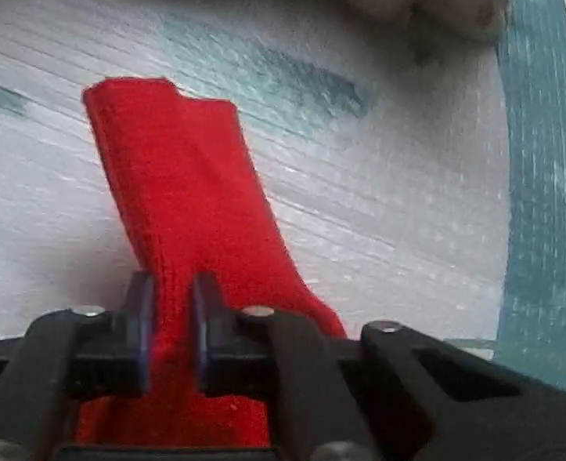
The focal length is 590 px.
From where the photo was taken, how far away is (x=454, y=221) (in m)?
0.257

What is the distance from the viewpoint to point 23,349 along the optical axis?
8.5cm

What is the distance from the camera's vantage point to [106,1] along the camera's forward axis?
0.261 m

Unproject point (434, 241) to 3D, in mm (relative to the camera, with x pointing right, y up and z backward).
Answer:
(66, -6, -248)

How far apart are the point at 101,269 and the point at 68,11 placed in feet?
0.446

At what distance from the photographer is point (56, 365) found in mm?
80

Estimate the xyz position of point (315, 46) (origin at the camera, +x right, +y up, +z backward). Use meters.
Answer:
(0.018, 0.092, -0.284)

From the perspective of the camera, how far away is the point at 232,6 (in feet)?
0.922

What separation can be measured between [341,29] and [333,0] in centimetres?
2.3

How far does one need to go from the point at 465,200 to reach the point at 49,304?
18.6 cm

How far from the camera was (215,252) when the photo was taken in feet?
0.548

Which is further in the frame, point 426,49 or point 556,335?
point 426,49

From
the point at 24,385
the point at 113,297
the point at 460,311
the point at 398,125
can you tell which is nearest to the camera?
the point at 24,385

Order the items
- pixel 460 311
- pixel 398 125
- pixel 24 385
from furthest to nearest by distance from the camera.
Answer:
pixel 398 125 > pixel 460 311 > pixel 24 385

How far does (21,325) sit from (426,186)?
181mm

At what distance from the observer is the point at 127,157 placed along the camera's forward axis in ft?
0.522

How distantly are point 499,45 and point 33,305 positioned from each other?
0.296m

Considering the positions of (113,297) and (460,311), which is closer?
(113,297)

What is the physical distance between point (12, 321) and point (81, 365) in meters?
0.110

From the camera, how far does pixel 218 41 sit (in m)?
0.267

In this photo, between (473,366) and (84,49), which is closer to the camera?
(473,366)

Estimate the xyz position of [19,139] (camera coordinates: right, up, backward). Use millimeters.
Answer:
(-106, 36, -216)

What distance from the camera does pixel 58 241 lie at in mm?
203
